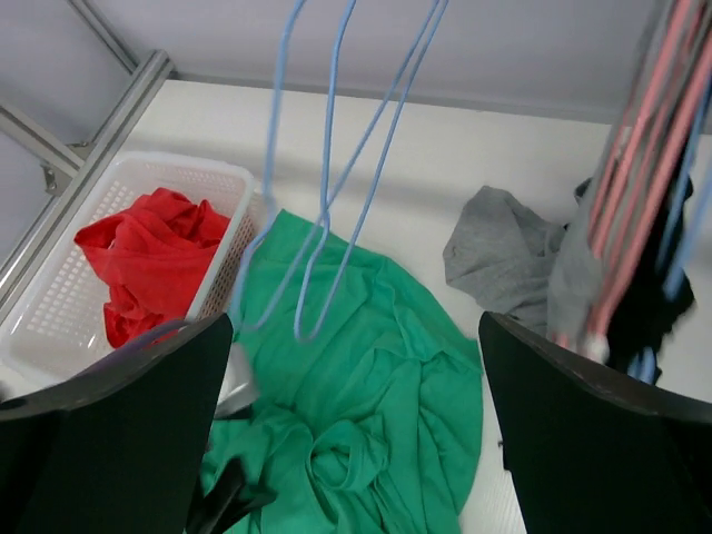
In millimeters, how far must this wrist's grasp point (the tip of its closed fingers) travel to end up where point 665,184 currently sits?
145

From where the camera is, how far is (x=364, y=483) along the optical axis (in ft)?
1.518

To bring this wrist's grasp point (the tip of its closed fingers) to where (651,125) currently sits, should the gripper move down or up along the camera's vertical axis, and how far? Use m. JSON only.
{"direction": "up", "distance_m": 0.081}

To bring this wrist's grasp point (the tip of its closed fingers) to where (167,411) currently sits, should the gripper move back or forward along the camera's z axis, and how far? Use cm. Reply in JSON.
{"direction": "back", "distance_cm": 4.7}

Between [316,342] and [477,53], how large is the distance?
1.563 ft

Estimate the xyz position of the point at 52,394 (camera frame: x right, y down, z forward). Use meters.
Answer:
(-0.057, 0.023, 0.081)

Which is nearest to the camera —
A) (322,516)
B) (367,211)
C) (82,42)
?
(322,516)

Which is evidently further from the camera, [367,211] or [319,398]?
[367,211]

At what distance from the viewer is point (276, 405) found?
0.552 m

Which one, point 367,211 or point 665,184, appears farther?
point 367,211

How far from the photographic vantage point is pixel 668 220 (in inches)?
7.19

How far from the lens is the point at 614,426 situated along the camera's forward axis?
0.073 m

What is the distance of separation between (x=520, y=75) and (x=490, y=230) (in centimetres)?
25.2

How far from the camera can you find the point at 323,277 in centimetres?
61.4

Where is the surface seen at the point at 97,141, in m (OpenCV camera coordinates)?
(-0.484, -0.244, 0.801)

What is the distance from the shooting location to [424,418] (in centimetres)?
49.8

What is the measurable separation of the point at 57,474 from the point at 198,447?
0.059m

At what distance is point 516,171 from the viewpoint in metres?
0.629

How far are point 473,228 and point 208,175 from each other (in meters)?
0.388

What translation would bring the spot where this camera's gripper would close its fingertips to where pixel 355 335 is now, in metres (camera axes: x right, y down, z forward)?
(-0.001, 0.064, 0.414)

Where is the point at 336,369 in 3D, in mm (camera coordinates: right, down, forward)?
(-26, 124, 551)

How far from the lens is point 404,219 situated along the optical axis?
63.7 cm

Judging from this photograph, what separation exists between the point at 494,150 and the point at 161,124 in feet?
2.063

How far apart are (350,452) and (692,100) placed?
42.3 cm

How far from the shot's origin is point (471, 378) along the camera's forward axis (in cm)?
51.6

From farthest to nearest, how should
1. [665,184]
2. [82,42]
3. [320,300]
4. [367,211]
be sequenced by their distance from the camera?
1. [82,42]
2. [367,211]
3. [320,300]
4. [665,184]

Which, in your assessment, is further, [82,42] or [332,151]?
[82,42]
